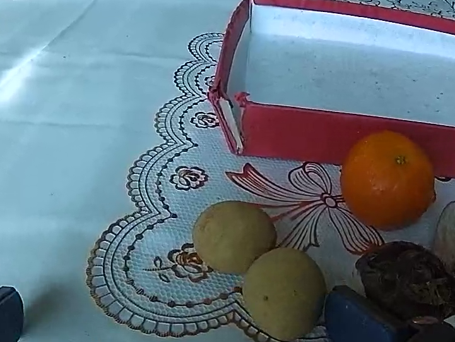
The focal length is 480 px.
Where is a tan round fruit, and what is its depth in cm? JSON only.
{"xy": [283, 294], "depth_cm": 14.6}
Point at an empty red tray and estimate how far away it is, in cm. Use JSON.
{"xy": [404, 126], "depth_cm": 20.3}
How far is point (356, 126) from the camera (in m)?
0.208
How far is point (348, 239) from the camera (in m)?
0.194
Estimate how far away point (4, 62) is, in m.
0.342
